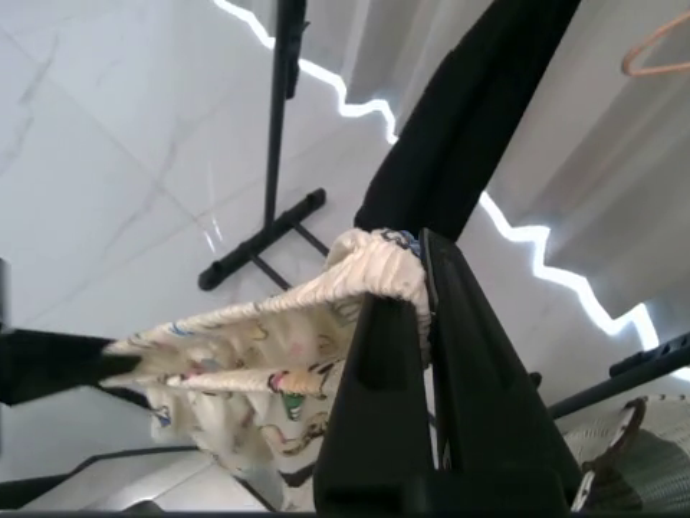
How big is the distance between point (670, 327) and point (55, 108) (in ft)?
5.417

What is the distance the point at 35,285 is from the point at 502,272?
1097 mm

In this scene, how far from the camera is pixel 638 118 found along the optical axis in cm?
90.5

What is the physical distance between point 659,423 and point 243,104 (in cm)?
124.0

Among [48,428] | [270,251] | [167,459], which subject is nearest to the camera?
[167,459]

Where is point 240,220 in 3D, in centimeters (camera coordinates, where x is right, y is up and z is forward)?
(-25.5, 9.5, 116.3)

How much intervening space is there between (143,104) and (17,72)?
31.5 centimetres

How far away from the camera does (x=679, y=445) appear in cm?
77.0

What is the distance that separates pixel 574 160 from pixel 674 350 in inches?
24.23

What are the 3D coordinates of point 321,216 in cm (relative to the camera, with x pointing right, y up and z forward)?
(-6.0, 11.1, 121.3)

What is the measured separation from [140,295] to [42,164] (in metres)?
0.422

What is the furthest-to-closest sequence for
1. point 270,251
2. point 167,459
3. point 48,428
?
point 270,251
point 48,428
point 167,459

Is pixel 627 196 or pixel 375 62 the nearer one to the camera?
pixel 627 196

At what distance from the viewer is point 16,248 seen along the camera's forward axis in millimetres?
1062

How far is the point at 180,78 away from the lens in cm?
133.5

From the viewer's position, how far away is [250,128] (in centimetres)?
130.1

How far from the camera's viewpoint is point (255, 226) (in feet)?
3.819

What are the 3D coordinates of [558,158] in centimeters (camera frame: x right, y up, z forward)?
(51.4, 24.2, 108.6)

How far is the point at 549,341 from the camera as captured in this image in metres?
1.143

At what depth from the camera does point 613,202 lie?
1048mm

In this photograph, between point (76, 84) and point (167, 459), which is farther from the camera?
point (76, 84)

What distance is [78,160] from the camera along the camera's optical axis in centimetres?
116.1
